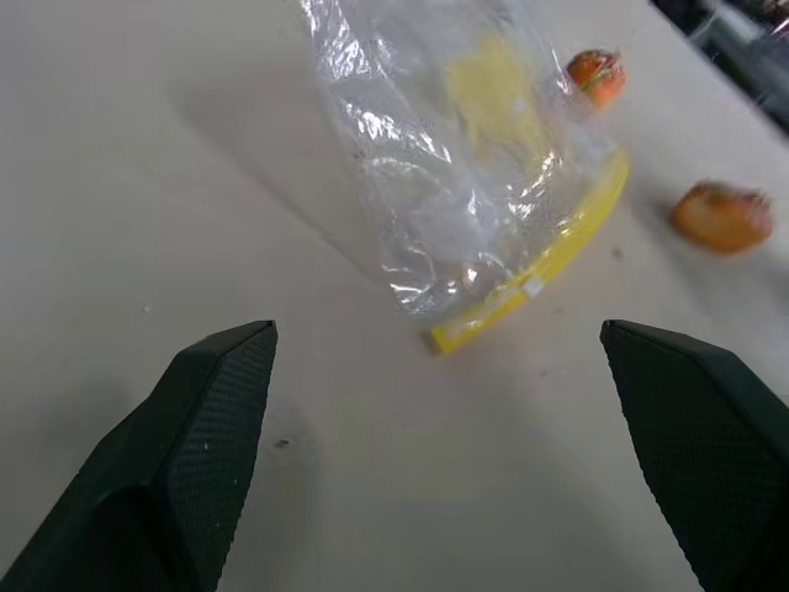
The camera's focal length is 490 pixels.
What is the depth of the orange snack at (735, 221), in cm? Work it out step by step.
Actual size ≈ 6.4 cm
Opposite edges: (675, 208), (771, 229)
Apparent size = √((771 - 675)² + (229 - 208)²) = 98 px
Distance = focal length × actual size / apparent size = 490 × 6.4 / 98 = 32.0 cm
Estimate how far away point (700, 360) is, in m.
0.073
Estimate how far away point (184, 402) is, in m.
0.066
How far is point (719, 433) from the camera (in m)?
0.067
